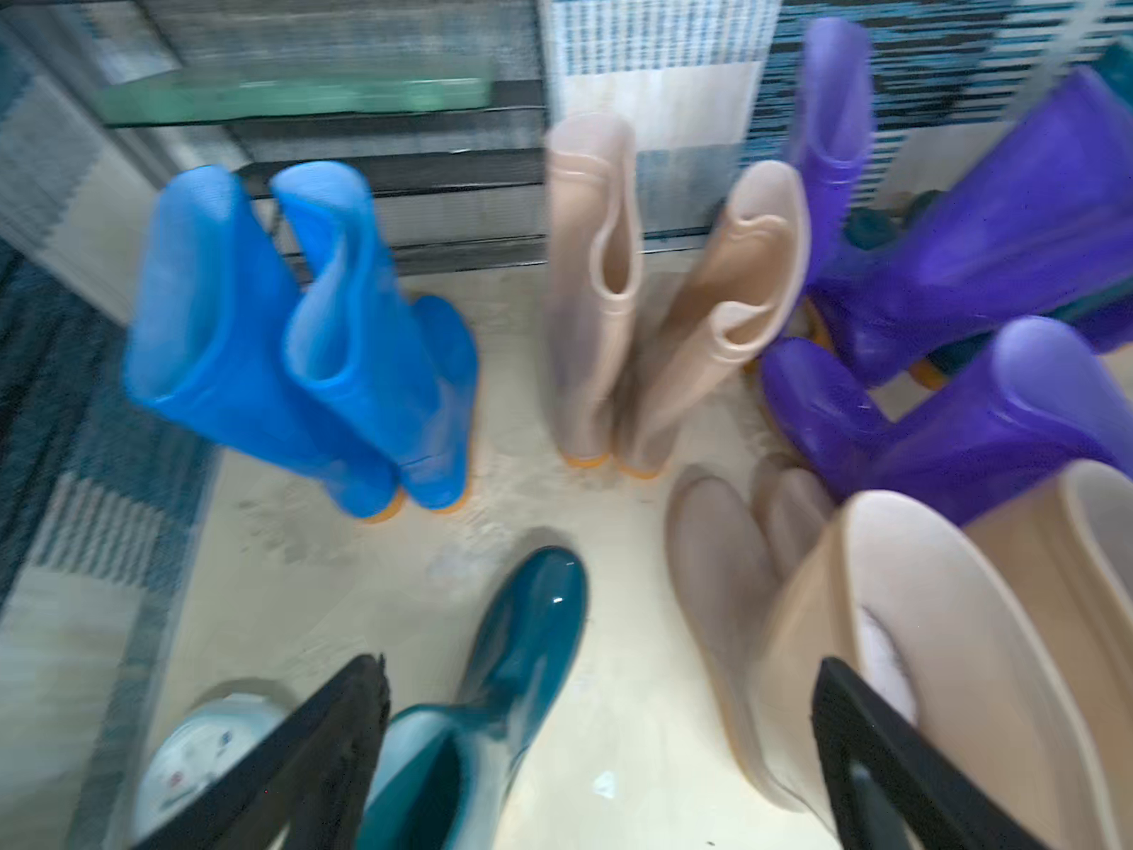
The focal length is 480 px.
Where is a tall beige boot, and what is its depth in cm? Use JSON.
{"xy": [589, 146], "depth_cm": 30.7}
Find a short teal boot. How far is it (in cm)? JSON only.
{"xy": [522, 635], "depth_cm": 37.2}
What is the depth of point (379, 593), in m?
0.441
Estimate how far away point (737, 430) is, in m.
0.517
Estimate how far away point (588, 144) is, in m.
0.307
